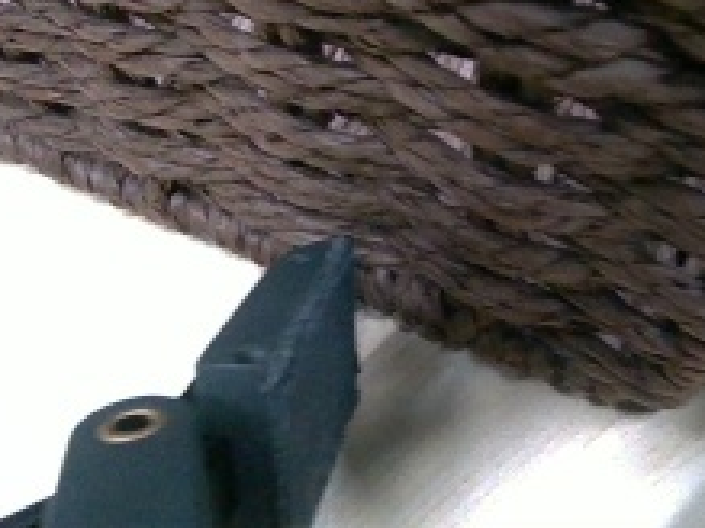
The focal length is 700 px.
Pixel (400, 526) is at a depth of 104 mm.
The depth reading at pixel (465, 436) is 109 mm.
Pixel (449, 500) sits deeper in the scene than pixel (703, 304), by 27 mm.
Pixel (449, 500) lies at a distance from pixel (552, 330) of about 30 mm.
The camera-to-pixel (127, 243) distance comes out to 137 mm.
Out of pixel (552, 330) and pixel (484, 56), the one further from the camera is pixel (552, 330).
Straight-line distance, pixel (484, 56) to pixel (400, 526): 69 mm.
